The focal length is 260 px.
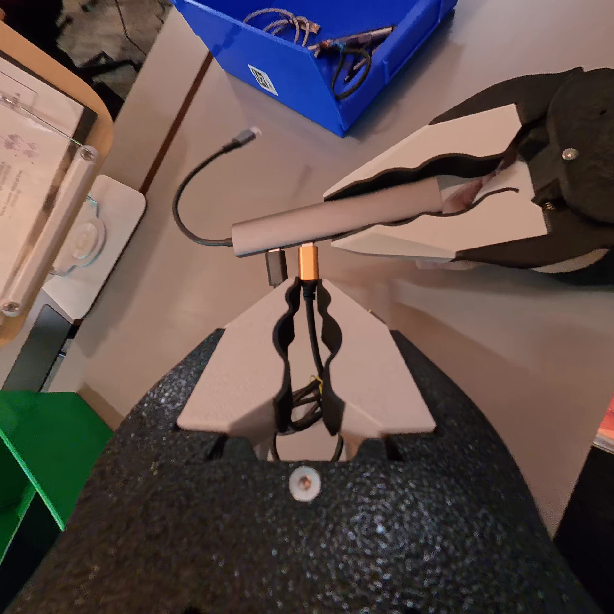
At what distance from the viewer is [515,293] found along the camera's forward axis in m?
0.218

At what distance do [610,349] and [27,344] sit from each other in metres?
0.746

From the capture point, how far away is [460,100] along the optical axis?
0.267 metres

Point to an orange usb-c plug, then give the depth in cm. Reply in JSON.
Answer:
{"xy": [308, 262], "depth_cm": 15.1}

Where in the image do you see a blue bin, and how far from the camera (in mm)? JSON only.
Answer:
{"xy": [299, 66], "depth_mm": 238}

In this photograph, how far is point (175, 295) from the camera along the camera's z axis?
348 mm

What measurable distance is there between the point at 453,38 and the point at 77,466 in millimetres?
602

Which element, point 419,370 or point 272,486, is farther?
point 419,370

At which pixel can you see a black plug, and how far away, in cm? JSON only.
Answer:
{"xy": [275, 267], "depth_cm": 15.7}

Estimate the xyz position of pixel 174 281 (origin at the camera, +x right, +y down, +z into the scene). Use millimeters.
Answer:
(-183, -35, 354)

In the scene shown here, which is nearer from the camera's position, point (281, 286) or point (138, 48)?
point (281, 286)

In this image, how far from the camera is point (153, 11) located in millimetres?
1920

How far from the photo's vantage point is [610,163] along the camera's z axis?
11.5 cm

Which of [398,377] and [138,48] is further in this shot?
[138,48]

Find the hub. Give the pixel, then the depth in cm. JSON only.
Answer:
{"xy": [282, 234], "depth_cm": 15.1}

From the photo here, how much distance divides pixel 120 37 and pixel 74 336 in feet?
9.504

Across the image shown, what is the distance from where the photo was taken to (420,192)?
0.449 feet

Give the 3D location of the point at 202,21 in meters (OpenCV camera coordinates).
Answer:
(-0.125, -0.340, 0.306)

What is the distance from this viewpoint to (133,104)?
0.473 meters

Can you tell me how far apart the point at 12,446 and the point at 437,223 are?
1.319ft

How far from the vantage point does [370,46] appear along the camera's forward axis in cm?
30.8
